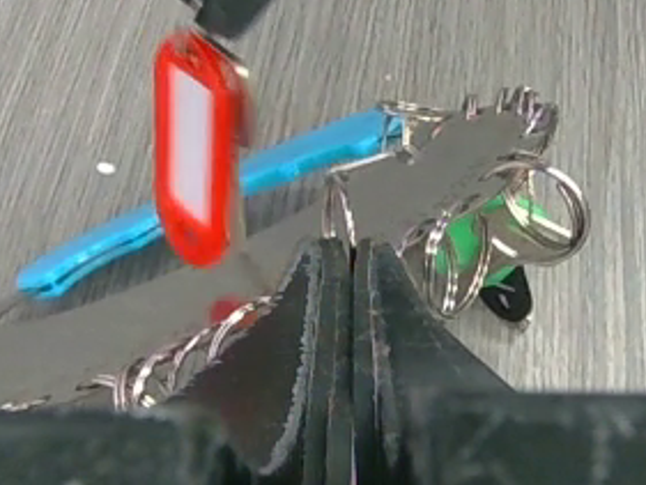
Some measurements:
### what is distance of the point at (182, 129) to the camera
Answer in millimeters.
167 millimeters

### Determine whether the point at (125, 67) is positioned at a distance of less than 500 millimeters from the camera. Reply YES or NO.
YES

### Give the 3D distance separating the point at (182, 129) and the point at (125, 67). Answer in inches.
5.7 inches

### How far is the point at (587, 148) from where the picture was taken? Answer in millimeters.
289 millimeters

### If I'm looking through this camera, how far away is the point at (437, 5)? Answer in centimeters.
31.3 centimeters

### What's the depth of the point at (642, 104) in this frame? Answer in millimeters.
296 millimeters

